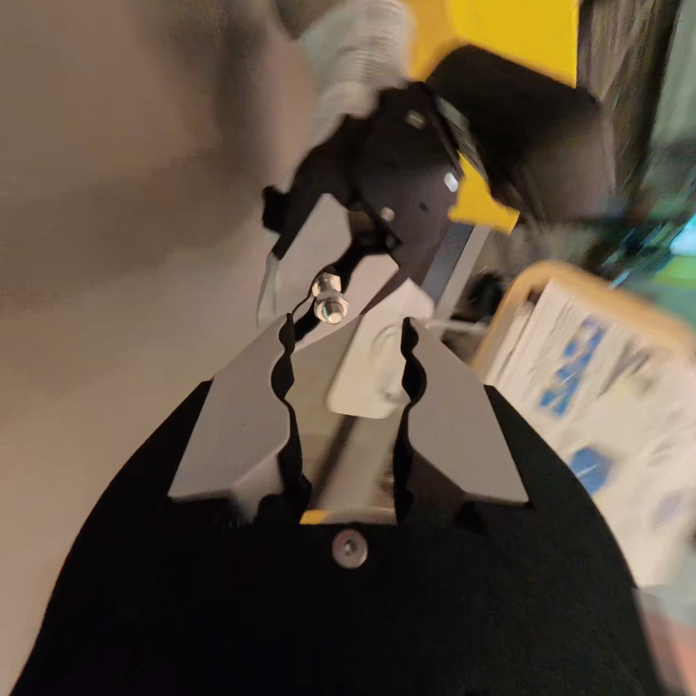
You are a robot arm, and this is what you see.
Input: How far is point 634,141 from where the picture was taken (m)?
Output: About 3.849 meters.
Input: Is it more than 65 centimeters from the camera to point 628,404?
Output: No.
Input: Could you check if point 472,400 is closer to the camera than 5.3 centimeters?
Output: No.
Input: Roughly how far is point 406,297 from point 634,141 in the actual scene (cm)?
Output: About 566.6 centimeters.
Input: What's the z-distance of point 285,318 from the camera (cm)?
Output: About 12.7 centimeters.
